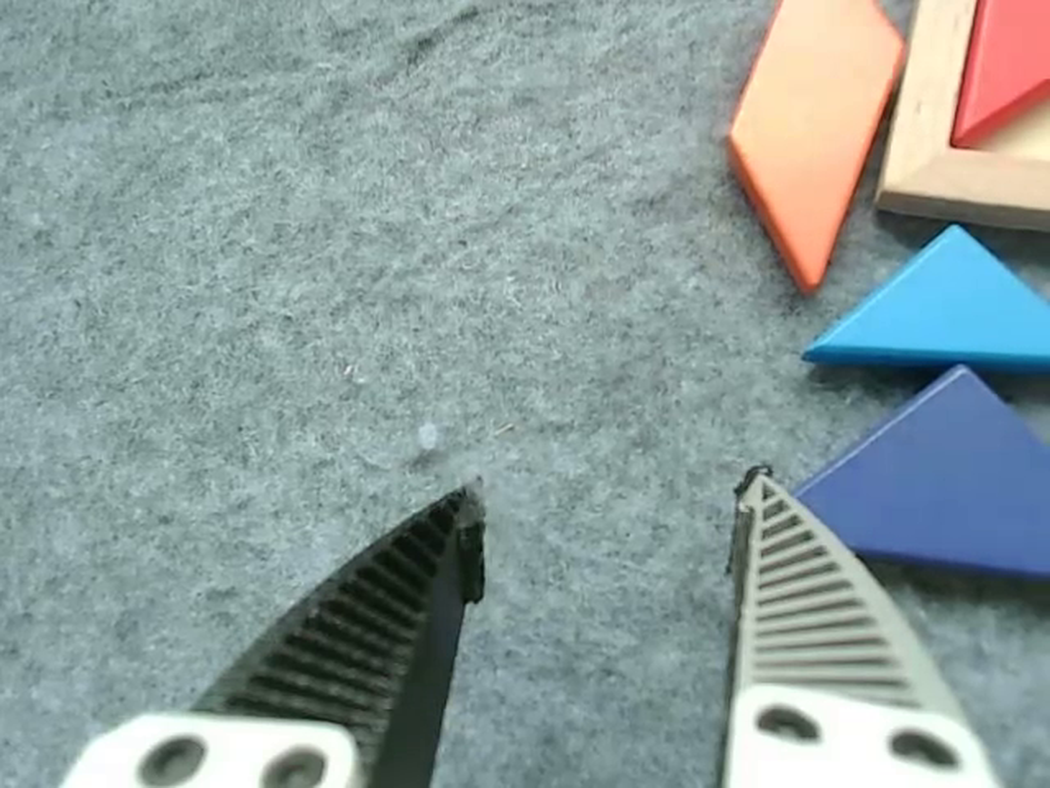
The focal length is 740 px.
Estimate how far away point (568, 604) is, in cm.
14.5
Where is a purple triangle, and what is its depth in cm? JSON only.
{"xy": [935, 483], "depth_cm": 12.3}
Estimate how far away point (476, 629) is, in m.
0.149
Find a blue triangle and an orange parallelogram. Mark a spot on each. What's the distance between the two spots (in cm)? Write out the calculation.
Blue triangle: at (944, 302), depth ~ 12.9 cm
Orange parallelogram: at (816, 123), depth ~ 13.9 cm
Difference across the image ~ 3.9 cm
Depth difference = 13.9 - 12.9 = 1.0 cm
Total distance = sqrt(difference across the image**2 + depth difference**2) = sqrt(3.9**2 + 1.0**2) = 4.0 cm
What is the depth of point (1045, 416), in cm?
12.9
